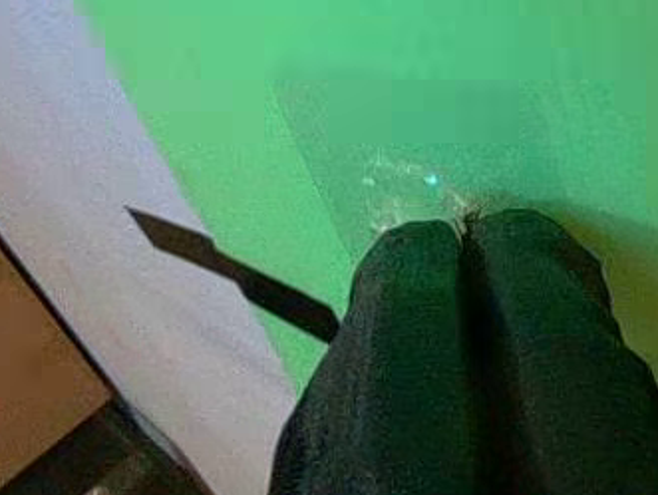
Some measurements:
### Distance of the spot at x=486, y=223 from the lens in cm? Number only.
9.7

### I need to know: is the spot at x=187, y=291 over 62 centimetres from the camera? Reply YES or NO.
NO

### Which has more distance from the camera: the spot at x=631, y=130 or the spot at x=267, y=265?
spot at x=267, y=265

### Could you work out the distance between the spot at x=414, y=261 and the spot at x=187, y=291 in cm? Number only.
18.5

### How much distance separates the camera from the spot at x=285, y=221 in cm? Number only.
16.0

